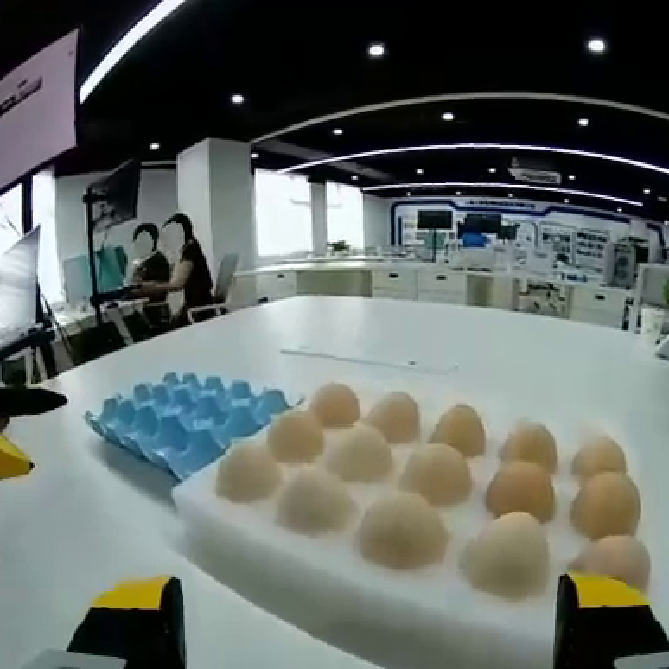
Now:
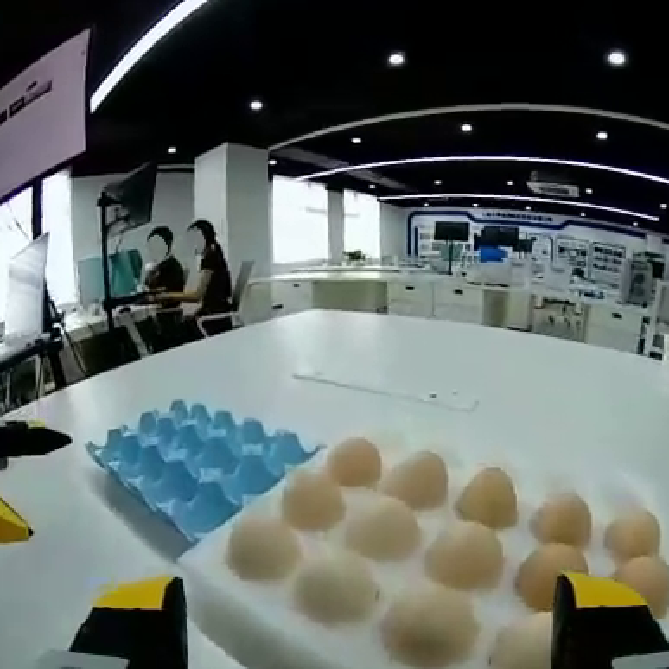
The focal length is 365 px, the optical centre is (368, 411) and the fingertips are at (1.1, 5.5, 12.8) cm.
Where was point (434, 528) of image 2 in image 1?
[407, 455]
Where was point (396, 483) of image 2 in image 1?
[372, 420]
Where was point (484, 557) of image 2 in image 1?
[453, 475]
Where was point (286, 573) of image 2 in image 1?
[269, 495]
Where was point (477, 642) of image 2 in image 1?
[449, 548]
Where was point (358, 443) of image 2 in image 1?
[337, 388]
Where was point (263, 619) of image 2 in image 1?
[249, 534]
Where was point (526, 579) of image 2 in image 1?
[494, 496]
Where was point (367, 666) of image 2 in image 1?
[344, 568]
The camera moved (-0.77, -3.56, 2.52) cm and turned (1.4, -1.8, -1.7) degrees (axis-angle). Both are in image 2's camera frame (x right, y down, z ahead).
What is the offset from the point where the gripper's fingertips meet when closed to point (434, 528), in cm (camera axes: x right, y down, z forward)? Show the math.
Same point in image 1: (407, 455)
Lens distortion: too large to triangulate
Depth by eye ≈ 22.0 cm
Right of the camera ≈ 4.2 cm
Down from the camera ≈ 7.3 cm
From the fingertips = (right, down, depth) - fingertips = (4.2, 7.3, 22.0) - (1.1, 5.5, 12.8) = (3.1, 1.8, 9.2) cm
Between the fingers? no
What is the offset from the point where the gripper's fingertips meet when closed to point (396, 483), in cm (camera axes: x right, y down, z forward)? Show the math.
Same point in image 1: (372, 420)
Lens distortion: small
With the camera's turn undone = (372, 420) rotated by (-1.4, 1.8, 1.7) degrees = (383, 429)
Shift in y = 429 - 483 = -54 px
Pixels from centre = 429 - 411 = 18 px
Depth = (focal length · move down - pixels from centre · move ahead) / shift = (365 · (-3.56) - 18 · 2.52) / (-54) = (-1299.4 - 45.36) / (-54) = -1344.76 / (-54) = 24.9 cm
Right of the camera = (x - centre x) · depth / focal length = (396 - 368) · 24.9 / 365 = 1.9 cm
Down from the camera = (y - centre y) · depth / focal length = (483 - 411) · 24.9 / 365 = 4.9 cm
From the fingertips = (right, down, depth) - fingertips = (1.9, 4.9, 24.9) - (1.1, 5.5, 12.8) = (0.8, -0.6, 12.1) cm
Between the fingers? no
